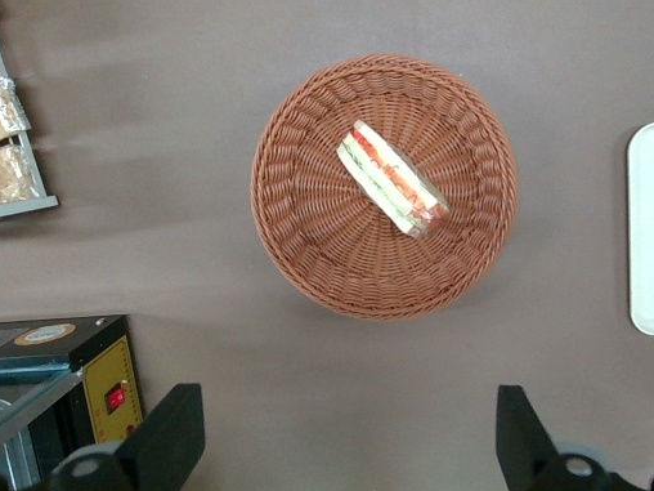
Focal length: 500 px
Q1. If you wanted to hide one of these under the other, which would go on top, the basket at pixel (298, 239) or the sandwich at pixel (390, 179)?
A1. the basket

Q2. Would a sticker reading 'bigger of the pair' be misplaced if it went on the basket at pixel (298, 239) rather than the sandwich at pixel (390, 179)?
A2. no

